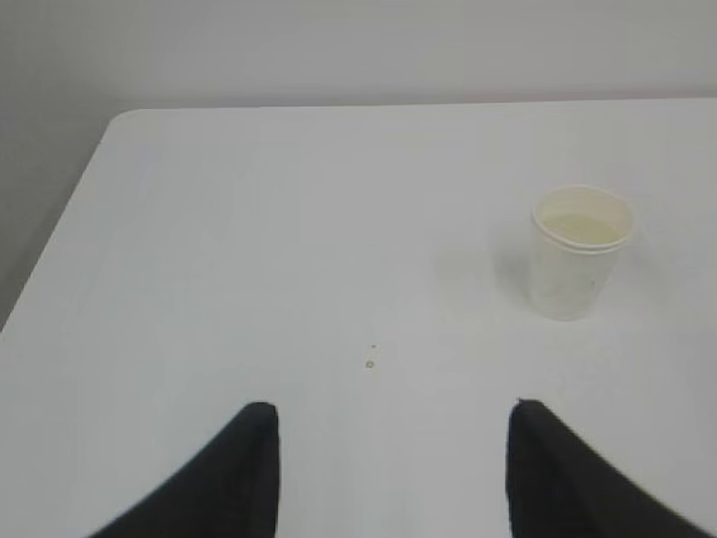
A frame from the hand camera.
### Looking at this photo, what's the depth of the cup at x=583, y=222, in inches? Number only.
19.6

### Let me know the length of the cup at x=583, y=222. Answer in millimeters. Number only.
103

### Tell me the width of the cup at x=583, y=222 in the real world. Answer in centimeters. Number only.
6.1

